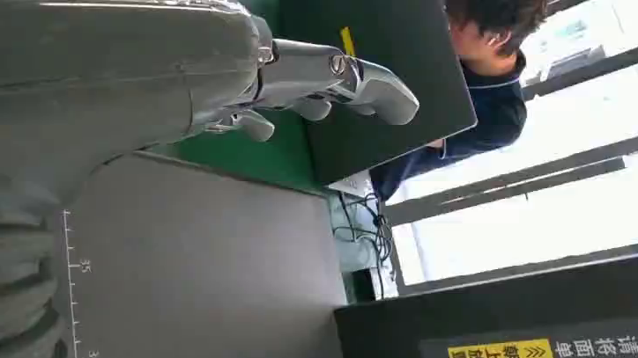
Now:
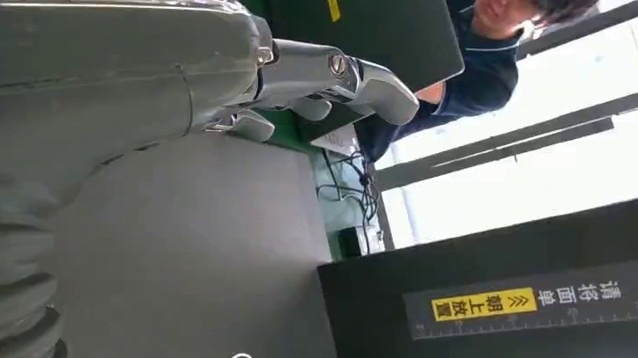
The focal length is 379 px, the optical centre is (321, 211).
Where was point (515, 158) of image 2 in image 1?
[526, 197]
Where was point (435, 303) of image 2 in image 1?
[451, 351]
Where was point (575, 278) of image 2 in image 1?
[592, 331]
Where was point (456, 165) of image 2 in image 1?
[466, 202]
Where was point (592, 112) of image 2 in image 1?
[603, 151]
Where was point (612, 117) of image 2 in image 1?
[624, 157]
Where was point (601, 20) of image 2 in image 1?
[608, 64]
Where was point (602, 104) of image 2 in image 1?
[612, 144]
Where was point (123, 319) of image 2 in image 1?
out of view
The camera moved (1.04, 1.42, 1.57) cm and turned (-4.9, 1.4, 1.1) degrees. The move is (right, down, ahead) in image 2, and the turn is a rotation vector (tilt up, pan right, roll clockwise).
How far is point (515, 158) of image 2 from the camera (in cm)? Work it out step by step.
In image 1: (526, 197)
Lens distortion: small
With the camera's turn undone = (526, 197) rotated by (4.9, -1.4, -1.1) degrees = (515, 161)
Disparity in y = 161 − 158 = 3 px, too small to triangulate
Estimated depth ≈ 321.3 cm
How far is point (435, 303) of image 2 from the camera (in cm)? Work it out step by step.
In image 1: (451, 351)
Lens distortion: small
With the camera's turn undone = (451, 351) rotated by (4.9, -1.4, -1.1) degrees = (440, 312)
Disparity in y = 312 − 303 = 9 px, too small to triangulate
Estimated depth ≈ 40.9 cm
